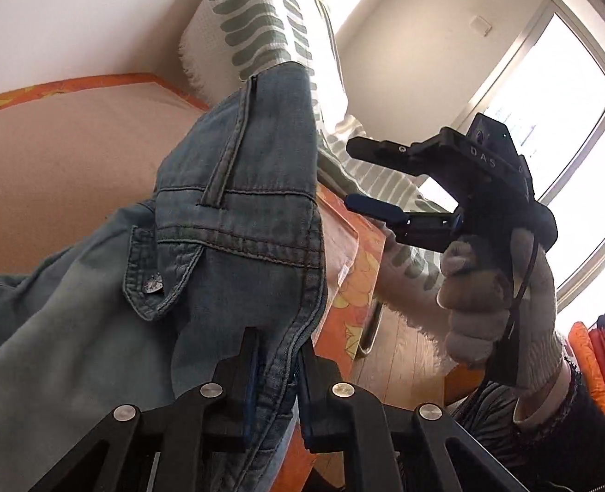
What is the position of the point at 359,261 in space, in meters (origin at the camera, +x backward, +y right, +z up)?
(-0.398, 0.080, -0.021)

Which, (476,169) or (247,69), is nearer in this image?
(476,169)

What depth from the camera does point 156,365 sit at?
0.439 feet

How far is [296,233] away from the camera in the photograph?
105 millimetres

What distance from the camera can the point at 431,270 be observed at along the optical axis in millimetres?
592

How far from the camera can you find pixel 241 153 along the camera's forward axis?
0.119 m

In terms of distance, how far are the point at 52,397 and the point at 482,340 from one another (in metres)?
0.229

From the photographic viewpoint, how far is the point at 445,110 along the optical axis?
1109 mm

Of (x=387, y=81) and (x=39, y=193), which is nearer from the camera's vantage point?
(x=39, y=193)

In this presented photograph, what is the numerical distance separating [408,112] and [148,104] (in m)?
1.155

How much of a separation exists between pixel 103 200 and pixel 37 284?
11.7cm

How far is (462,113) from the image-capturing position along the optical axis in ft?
3.559

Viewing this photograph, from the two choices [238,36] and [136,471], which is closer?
[136,471]

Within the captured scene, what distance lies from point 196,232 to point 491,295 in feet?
0.488

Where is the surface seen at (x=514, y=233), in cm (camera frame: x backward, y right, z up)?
(-12.3, 11.5, 0.9)

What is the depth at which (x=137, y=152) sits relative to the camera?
0.294 metres

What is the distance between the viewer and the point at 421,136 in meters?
1.204

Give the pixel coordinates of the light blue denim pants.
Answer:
[236,213]
